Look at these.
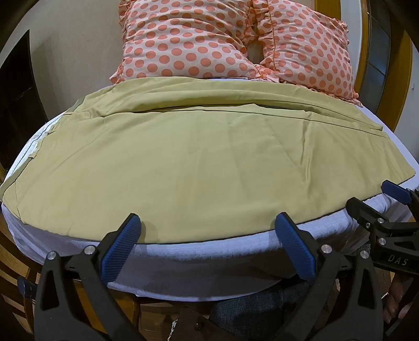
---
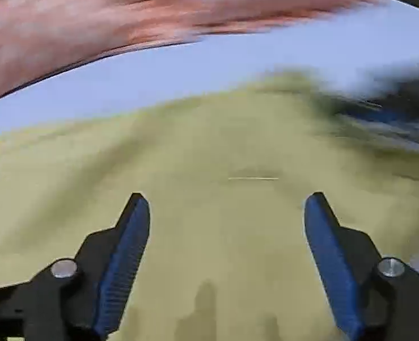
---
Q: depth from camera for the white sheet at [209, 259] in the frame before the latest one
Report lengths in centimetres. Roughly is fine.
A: 10
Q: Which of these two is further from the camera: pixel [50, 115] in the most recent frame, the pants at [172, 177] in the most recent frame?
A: pixel [50, 115] in the most recent frame
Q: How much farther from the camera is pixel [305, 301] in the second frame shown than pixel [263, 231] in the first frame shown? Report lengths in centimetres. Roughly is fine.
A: 8
